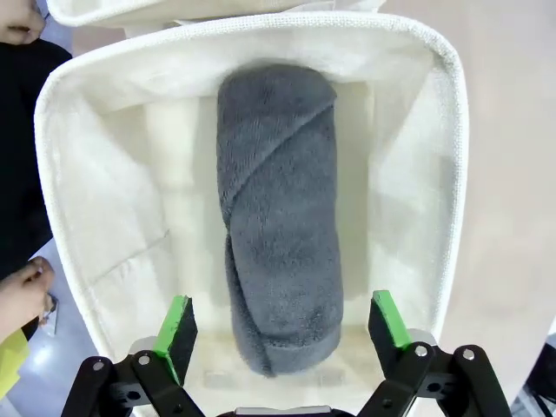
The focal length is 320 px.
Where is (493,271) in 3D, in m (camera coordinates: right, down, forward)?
(0.245, 0.066, 0.295)

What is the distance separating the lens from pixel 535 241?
0.28 meters

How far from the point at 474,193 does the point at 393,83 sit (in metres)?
0.16

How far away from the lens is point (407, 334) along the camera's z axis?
0.10 metres

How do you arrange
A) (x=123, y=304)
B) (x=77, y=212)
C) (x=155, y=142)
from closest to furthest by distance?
(x=77, y=212) < (x=123, y=304) < (x=155, y=142)

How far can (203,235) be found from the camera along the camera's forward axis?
0.28 metres

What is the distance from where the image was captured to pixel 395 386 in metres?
0.08

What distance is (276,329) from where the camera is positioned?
0.667 ft

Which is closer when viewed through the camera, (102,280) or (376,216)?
(102,280)

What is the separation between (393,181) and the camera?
0.654 ft

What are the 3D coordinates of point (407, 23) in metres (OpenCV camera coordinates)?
(0.051, -0.075, 0.100)

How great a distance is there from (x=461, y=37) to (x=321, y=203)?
19.8 cm

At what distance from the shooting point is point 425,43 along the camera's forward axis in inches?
4.25

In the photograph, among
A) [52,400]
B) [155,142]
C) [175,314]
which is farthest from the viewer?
[52,400]

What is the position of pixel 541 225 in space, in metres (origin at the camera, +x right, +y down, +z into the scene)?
(0.308, 0.014, 0.274)

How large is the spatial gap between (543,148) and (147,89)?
36.4 centimetres

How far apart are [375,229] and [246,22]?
188mm

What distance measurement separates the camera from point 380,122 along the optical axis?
0.714 feet

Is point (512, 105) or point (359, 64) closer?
point (359, 64)

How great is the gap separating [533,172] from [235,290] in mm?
315

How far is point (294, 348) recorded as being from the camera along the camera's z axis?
207 millimetres

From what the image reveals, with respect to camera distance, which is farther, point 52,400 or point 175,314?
point 52,400

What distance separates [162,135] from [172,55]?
134 mm
